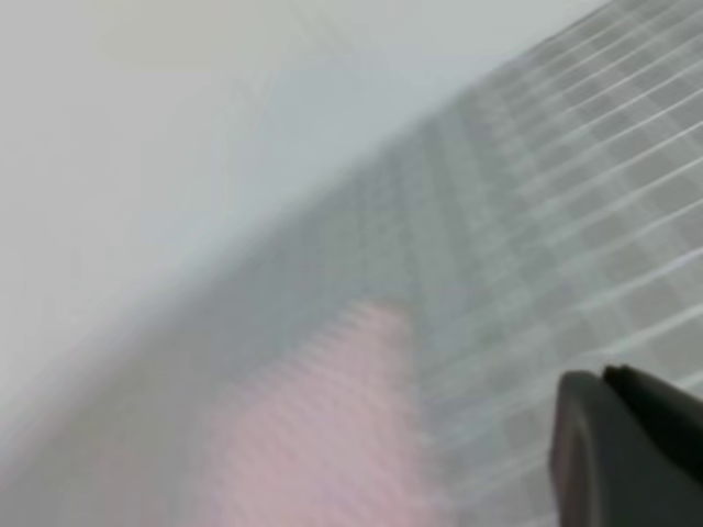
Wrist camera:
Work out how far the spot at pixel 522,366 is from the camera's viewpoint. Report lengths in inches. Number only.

16.4

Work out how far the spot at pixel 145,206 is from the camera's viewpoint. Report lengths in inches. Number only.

25.4

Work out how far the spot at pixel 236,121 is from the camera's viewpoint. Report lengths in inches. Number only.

24.4

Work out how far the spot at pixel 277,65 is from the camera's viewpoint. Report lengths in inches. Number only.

23.7

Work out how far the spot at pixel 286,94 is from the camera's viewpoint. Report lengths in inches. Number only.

24.3

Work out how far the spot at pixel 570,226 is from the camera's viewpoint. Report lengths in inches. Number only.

18.6

